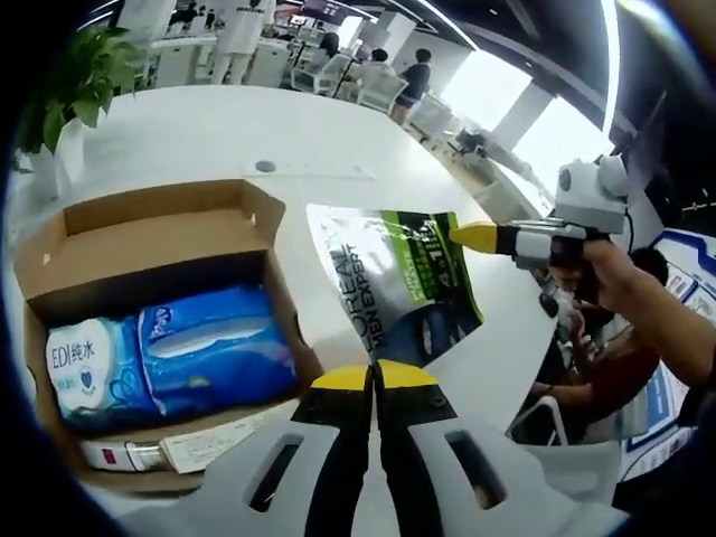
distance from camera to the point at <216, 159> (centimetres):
33.9
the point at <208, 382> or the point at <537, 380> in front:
point at <208, 382>
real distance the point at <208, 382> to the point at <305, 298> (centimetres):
15.9
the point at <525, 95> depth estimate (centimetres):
327.4
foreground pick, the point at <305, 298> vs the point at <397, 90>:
point at <305, 298>
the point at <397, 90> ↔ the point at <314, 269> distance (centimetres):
279.2
